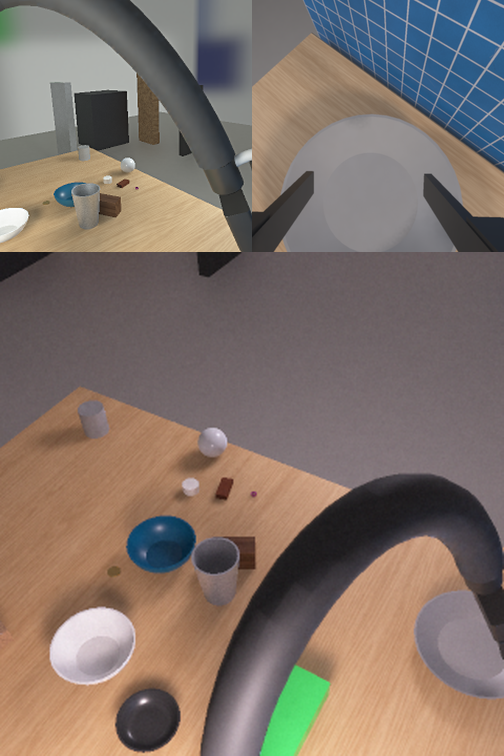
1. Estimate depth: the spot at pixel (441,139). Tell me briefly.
24.5 centimeters from the camera.
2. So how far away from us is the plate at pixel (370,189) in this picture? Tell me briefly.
That's 22.8 centimeters.
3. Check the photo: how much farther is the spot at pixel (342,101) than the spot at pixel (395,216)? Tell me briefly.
Looks like 5.0 centimeters.
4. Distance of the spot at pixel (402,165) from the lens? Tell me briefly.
23.4 centimeters or so.
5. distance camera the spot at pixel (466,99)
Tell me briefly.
About 20.1 centimeters from the camera.
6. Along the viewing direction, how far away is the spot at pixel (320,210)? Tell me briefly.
About 22.3 centimeters.
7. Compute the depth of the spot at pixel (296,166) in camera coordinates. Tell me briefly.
That's 22.3 centimeters.
